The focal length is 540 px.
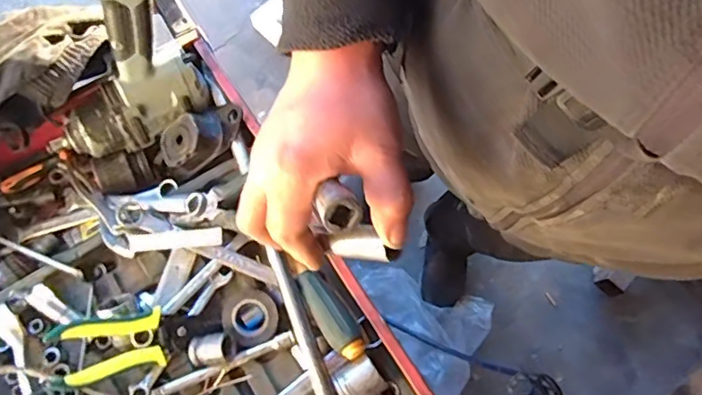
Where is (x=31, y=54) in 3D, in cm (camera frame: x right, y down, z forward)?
(-32.0, -14.3, 52.9)

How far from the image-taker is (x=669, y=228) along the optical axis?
339 mm

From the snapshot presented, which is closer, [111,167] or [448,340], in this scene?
[111,167]

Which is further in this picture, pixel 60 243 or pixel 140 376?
pixel 60 243

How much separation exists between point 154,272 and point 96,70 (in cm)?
22.8

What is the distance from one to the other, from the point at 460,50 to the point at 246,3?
1380mm

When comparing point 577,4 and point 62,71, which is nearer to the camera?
point 577,4

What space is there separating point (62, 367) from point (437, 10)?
0.49 m

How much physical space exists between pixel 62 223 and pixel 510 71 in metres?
0.55

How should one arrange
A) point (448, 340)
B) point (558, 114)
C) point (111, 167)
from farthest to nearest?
point (448, 340), point (111, 167), point (558, 114)

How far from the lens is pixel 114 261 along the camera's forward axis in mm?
617

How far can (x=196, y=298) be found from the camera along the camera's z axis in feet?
1.89

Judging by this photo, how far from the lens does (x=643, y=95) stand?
187 millimetres

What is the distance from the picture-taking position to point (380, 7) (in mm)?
342

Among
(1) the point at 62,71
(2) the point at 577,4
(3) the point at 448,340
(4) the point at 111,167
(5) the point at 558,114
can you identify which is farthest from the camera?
(3) the point at 448,340

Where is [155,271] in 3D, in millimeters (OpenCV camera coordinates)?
(-215, 80, 589)

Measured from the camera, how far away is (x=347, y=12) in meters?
0.34

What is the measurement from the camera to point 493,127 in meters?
0.35

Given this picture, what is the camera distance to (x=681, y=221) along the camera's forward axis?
0.33 meters

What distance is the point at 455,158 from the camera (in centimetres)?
45.1

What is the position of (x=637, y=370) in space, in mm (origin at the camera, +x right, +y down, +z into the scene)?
(656, 396, 1266)

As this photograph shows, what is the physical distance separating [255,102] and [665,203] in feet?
4.30

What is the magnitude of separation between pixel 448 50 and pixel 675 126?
19.3cm
